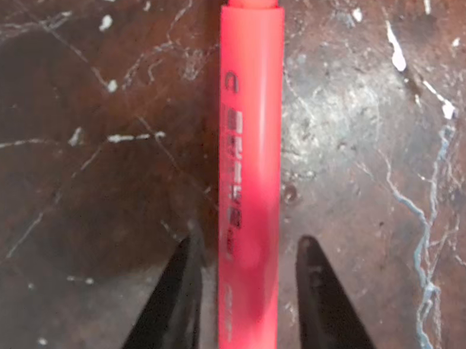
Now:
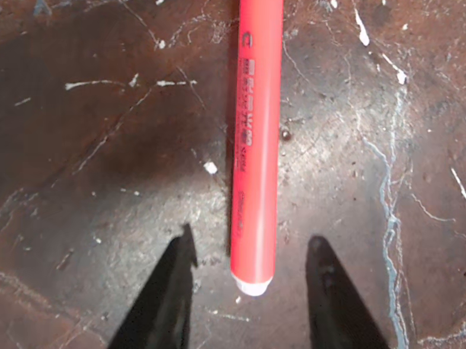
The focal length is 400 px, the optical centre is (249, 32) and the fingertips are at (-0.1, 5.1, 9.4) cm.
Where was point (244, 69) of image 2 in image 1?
[229, 122]
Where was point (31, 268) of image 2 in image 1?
out of view
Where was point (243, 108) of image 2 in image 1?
[229, 176]
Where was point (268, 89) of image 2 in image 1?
[262, 149]
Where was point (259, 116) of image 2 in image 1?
[252, 185]
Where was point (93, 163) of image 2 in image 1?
[26, 247]
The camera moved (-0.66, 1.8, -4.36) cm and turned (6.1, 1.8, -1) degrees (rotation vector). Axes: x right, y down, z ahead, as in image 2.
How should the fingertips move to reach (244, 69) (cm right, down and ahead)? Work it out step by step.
Match in image 1: (229, 122)
Lens distortion: small
Without the rotation = (229, 122) rotated by (-6.1, -1.8, 1) degrees = (214, 168)
Shift in y = 168 − 69 = 99 px
Pixels from centre = 168 − 32 = 136 px
Depth = (focal length × move down − pixels from centre × move ahead) / shift = (400 × 1.8 − 136 × (-4.36)) / 99 = (720 − (-592.96)) / 99 = 1312.96 / 99 = 13.3 cm
Right of the camera = (x − centre x) × depth / focal length = (244 − 249) × 13.3 / 400 = -0.2 cm
Down from the camera = (y − centre y) × depth / focal length = (69 − 32) × 13.3 / 400 = 1.2 cm
From the fingertips = (right, down, depth) − fingertips = (-0.2, 1.2, 13.3) − (-0.1, 5.1, 9.4) = (-0.1, -3.9, 3.9) cm
Between the fingers? no
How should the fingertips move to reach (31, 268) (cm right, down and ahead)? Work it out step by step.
Match in image 1: out of view, so can't triangulate
Depth ≈ 13.3 cm
Right of the camera ≈ -7.3 cm
Down from the camera ≈ 7.4 cm
From the fingertips = (right, down, depth) − fingertips = (-7.3, 7.4, 13.3) − (-0.1, 5.1, 9.4) = (-7.2, 2.3, 3.9) cm
Between the fingers? no
